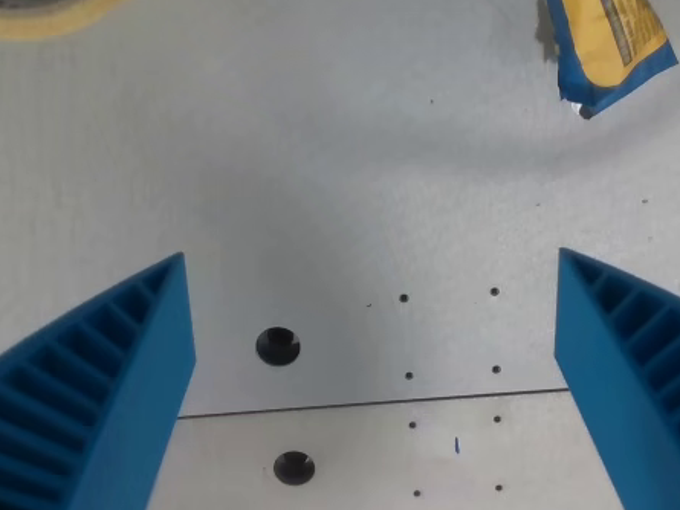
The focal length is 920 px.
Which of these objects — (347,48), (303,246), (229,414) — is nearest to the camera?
(347,48)

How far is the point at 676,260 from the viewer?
0.356 m

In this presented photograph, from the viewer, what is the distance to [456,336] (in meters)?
0.373

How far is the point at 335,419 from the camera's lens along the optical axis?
390 mm

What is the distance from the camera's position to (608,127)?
1.100 ft

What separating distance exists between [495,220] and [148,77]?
138 millimetres

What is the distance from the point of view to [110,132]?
1.116 ft

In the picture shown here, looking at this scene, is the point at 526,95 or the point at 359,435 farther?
the point at 359,435

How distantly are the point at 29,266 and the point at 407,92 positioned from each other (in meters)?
0.160

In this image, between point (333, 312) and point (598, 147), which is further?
point (333, 312)

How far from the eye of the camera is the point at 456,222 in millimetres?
352

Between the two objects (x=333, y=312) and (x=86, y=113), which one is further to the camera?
(x=333, y=312)

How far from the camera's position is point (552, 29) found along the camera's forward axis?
321 millimetres

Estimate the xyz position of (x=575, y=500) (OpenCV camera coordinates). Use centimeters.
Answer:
(10.4, 10.9, 40.5)

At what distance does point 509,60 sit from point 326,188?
82mm

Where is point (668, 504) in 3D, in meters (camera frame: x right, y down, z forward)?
(0.039, 0.030, 0.110)

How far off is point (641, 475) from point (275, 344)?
0.871ft

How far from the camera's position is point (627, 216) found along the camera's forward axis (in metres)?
0.349

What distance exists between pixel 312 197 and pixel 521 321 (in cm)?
9.9

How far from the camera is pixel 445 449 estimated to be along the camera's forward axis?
1.296 feet

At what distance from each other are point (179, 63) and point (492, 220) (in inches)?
5.08

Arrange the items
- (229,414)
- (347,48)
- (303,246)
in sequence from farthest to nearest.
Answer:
(229,414), (303,246), (347,48)

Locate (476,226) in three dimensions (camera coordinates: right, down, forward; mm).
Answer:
(52, -11, 353)
